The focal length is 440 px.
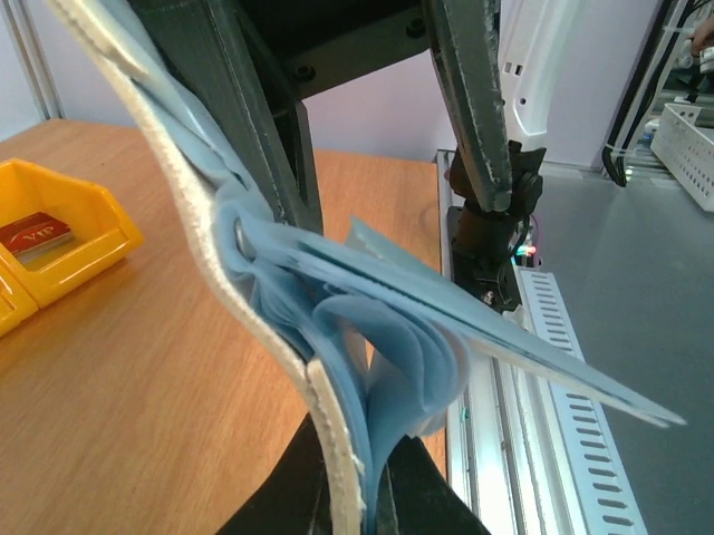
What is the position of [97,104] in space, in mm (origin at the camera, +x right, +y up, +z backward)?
(-471, 295, -797)

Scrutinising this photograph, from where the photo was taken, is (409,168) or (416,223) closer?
(416,223)

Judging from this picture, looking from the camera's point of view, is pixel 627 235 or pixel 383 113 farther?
pixel 383 113

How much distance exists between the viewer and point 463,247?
500mm

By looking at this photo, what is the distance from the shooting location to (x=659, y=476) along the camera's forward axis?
1.046 feet

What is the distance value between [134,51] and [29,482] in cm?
34.1

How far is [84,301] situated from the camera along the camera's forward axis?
425 mm

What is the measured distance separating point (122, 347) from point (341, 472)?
0.383 m

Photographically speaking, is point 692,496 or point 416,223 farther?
point 416,223

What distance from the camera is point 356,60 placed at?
0.145 metres

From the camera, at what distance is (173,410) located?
0.337 metres

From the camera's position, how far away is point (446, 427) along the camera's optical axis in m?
0.345

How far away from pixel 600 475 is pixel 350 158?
1.845 ft

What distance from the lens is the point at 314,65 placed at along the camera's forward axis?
0.143 meters

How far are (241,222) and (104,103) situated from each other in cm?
89.7

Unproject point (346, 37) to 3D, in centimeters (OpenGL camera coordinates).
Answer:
(-0.2, 7.1, -13.6)

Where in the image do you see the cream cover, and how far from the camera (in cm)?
(241, 290), 6.1 cm

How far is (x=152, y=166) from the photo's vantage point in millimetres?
660
